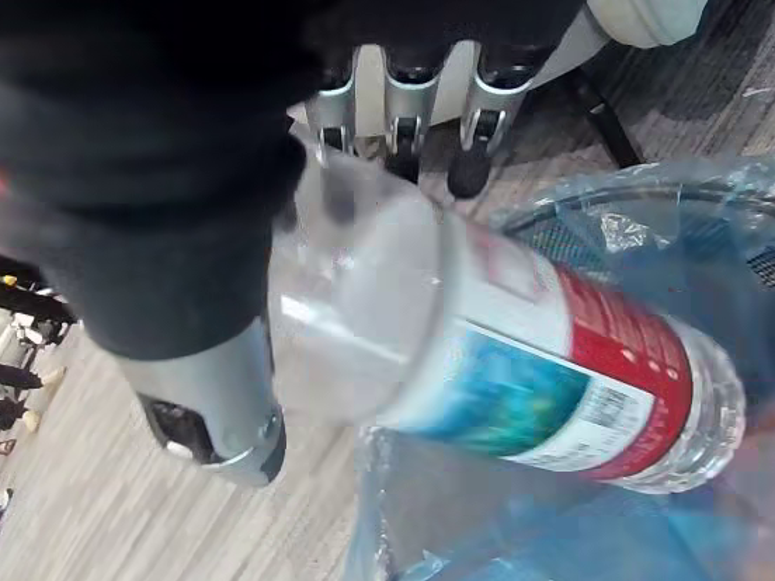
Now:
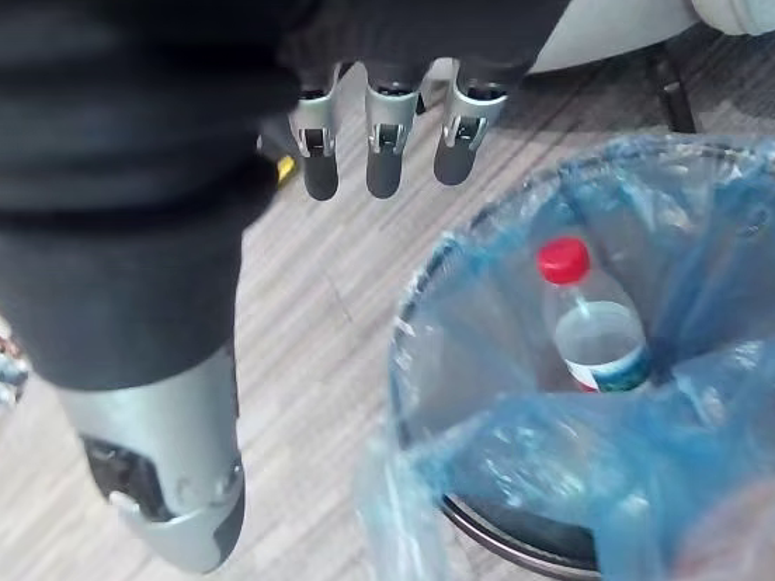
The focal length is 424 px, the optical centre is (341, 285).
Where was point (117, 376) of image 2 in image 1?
on the gripper
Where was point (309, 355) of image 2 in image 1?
hidden
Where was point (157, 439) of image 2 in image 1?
on the gripper
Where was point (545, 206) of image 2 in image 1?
moved
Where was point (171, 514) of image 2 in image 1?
on the gripper
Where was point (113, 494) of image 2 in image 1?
on the gripper
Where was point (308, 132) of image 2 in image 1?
on the gripper
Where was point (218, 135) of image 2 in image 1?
on the gripper
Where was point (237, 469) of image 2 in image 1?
on the gripper
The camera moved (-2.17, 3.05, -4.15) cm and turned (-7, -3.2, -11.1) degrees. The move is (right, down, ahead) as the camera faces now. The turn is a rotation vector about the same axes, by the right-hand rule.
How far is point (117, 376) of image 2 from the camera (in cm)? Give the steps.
Same point in image 1: it moves with the camera, so can't triangulate
Depth by eye ≈ 6.1 cm
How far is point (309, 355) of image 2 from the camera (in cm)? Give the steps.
Same point in image 1: hidden, so can't triangulate
Depth by eye ≈ 83.0 cm
